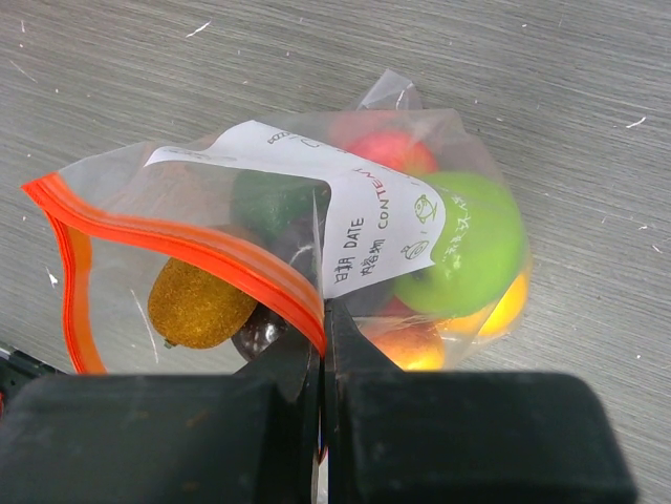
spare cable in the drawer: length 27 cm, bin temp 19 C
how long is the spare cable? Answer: 27 cm
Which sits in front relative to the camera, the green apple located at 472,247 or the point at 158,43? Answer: green apple located at 472,247
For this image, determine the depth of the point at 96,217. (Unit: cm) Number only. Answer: 13
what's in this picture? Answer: A gripper is at an open clear zip-top bag with colorful fruit-like items inside, lying on a gray wood-grain surface.
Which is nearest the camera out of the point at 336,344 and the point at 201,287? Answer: point at 336,344
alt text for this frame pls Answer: A black gripper over a clear bag of colorful fruit-shaped items on a gray streaked surface.
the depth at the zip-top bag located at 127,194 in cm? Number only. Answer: 15
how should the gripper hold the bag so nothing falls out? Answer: By the rim, opening kept upward
